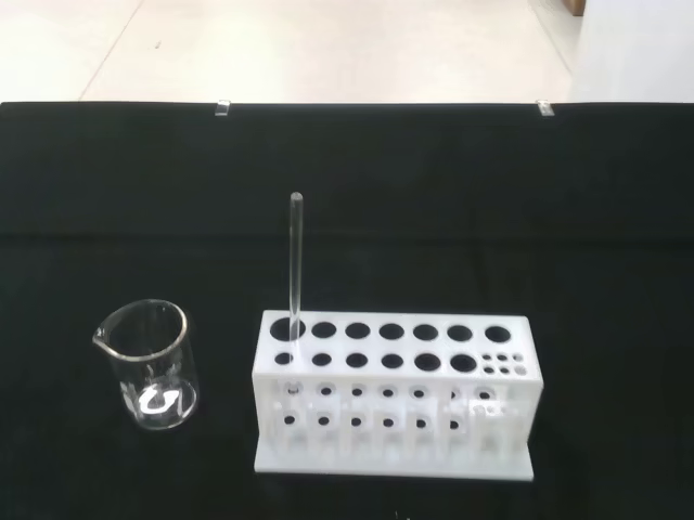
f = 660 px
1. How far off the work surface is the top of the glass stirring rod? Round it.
9 inches
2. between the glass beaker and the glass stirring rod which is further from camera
The glass beaker
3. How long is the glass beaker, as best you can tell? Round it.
4 inches
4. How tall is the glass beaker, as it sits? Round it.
4 inches
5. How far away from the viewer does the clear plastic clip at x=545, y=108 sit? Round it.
40 inches
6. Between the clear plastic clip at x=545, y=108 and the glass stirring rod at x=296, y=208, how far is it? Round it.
28 inches
